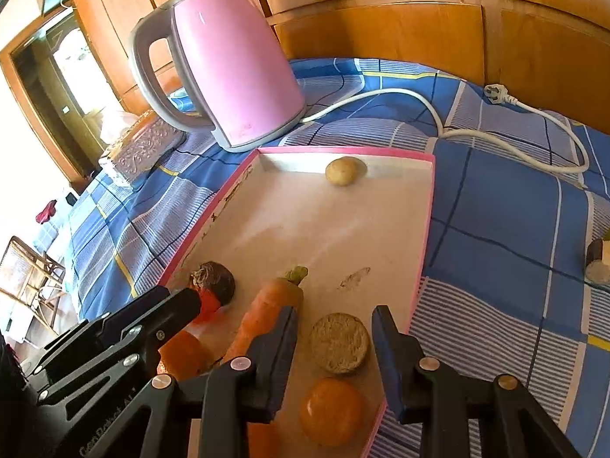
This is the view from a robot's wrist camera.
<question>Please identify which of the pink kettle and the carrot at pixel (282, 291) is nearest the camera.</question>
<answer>the carrot</answer>
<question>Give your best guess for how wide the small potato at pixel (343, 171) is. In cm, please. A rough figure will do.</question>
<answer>3 centimeters</answer>
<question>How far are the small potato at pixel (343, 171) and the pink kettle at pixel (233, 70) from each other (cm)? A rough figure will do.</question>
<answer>19 centimeters</answer>
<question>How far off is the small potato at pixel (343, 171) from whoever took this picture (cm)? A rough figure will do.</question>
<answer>24 centimeters</answer>
